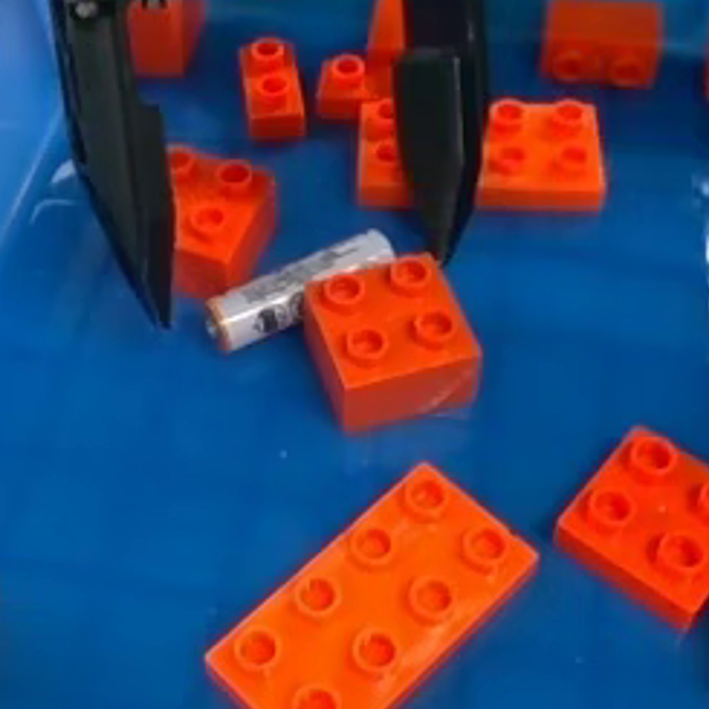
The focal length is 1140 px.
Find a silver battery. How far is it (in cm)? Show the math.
Pixel: (264, 308)
Endpoints: (209, 332), (391, 249)
Size in the image = sqrt((391 - 209)**2 + (332 - 249)**2) = 200 px
Actual size ~ 4.4 cm
Distance from the camera = focal length * actual size / size in the image = 1140 * 4.4 / 200 = 25.1 cm
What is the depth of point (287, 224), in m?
0.28
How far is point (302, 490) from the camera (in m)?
0.23
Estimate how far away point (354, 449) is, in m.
0.23
